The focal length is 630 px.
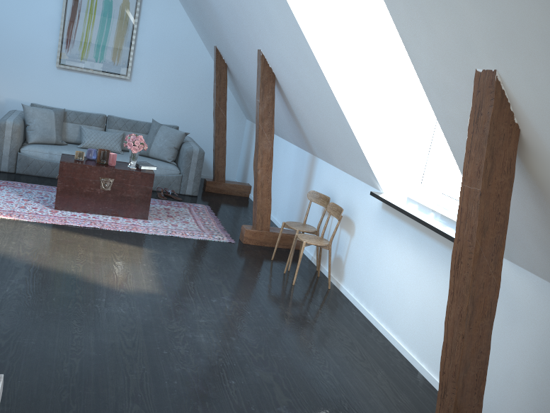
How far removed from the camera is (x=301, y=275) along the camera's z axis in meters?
5.61

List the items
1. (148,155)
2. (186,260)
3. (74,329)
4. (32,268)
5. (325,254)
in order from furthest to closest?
(148,155) → (325,254) → (186,260) → (32,268) → (74,329)

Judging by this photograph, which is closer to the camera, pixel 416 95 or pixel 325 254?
pixel 416 95

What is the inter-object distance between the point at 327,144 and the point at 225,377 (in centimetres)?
268

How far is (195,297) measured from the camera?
181 inches

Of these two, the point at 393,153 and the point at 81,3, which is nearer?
the point at 393,153

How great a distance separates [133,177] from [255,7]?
6.98 feet

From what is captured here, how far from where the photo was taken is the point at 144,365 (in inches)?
136

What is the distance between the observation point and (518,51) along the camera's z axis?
2270 millimetres

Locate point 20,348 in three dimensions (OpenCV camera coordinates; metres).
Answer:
(-1.39, 0.77, 3.38)

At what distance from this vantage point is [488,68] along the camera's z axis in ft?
8.25

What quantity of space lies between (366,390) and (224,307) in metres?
1.26

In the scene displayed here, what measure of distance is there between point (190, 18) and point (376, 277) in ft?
16.7

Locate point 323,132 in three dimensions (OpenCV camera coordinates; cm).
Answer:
(42, -65, 549)

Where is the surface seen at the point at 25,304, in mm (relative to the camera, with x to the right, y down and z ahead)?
(-1577, 618, 3920)

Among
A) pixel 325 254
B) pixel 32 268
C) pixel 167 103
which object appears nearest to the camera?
pixel 32 268

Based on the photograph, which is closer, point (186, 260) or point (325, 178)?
point (186, 260)

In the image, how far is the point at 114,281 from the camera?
4.58m

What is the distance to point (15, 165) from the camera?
7.19 meters

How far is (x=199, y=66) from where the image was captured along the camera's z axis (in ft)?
28.7

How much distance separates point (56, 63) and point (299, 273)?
4712mm

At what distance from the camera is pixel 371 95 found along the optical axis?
4.64m

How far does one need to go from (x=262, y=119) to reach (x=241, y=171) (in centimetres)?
315
